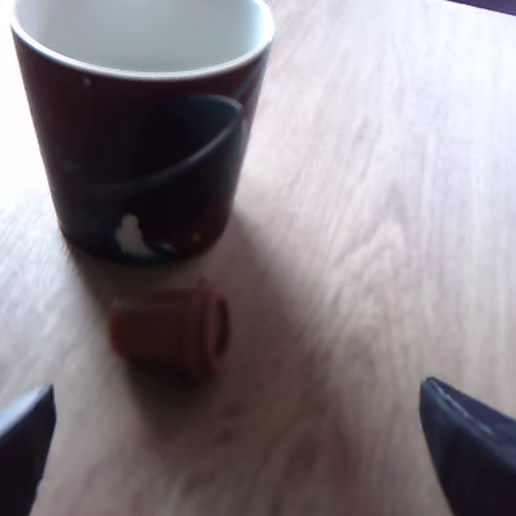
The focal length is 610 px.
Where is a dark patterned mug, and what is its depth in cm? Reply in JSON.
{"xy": [141, 107], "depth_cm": 16.9}
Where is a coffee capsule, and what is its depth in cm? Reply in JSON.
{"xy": [169, 330], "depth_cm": 17.6}
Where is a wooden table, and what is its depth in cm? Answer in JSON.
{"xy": [406, 209], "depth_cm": 26.0}
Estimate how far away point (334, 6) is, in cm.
41.0
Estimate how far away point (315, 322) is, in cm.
21.1
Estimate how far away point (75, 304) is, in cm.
20.7
